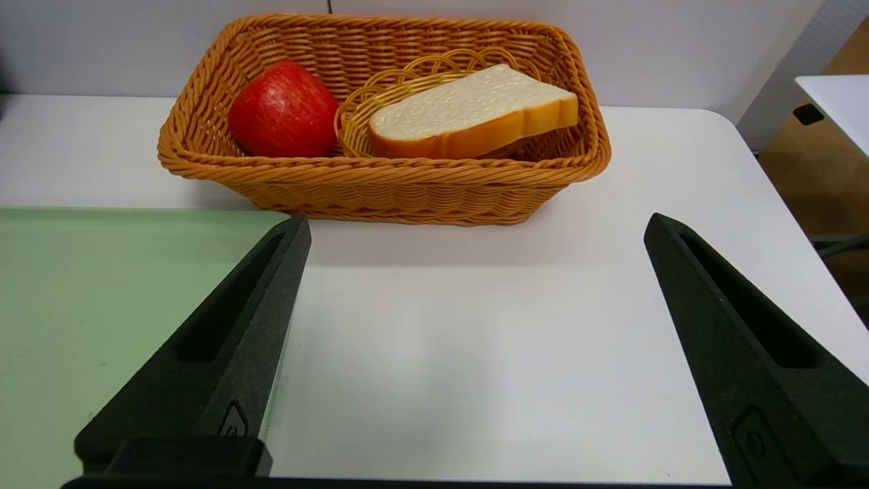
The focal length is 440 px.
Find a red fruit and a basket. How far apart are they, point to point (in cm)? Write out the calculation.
Red fruit: pixel (285, 106), depth ≈ 31.0 cm
Basket: pixel (411, 191), depth ≈ 30.6 cm
Gap in the image plane ≈ 10.8 cm
Depth gap = 31.0 − 30.6 = 0.4 cm
Straight-line distance = √(gap in the image plane² + depth gap²) = √(10.8² + 0.4²) = 10.8 cm
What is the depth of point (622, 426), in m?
0.266
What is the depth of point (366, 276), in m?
0.332
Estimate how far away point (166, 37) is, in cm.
40.5
